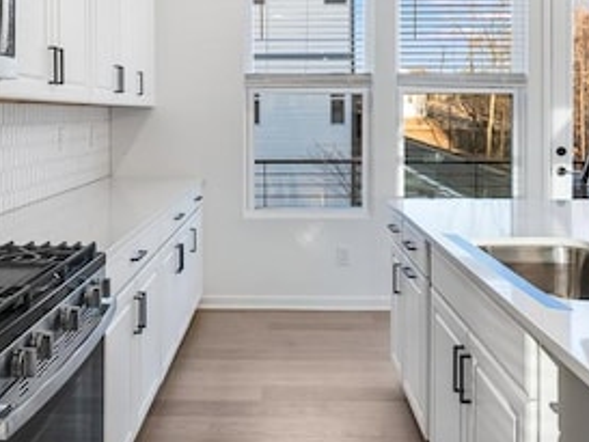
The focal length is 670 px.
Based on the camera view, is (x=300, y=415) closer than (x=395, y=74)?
Yes

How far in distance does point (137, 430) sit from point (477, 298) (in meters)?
1.42

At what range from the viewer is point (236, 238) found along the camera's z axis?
456 cm

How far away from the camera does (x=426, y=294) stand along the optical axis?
249 centimetres

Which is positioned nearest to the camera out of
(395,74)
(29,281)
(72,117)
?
(29,281)

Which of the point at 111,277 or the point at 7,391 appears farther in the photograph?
the point at 111,277

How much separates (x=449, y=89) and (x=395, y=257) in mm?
1834

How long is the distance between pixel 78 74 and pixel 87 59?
0.48 ft

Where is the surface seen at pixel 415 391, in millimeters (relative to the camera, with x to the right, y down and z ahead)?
(473, 656, 2768)

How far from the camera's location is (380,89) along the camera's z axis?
4.42 metres

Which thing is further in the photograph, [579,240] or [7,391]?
[579,240]

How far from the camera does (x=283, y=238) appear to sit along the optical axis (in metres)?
4.57

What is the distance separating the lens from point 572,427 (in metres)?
1.42

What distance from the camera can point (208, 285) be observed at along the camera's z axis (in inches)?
181

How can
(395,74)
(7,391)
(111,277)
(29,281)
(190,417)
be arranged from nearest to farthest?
(7,391) < (29,281) < (111,277) < (190,417) < (395,74)

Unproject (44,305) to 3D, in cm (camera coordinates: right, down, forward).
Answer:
(-54, 17, 144)

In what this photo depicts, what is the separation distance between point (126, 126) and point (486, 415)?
128 inches

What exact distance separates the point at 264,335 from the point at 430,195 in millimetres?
1494

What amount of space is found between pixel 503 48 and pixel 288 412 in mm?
2834

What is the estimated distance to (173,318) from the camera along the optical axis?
10.8 feet

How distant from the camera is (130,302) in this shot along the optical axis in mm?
2354

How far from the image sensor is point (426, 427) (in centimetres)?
262

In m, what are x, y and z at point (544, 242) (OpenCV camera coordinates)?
(0.84, 0.06, 2.30)
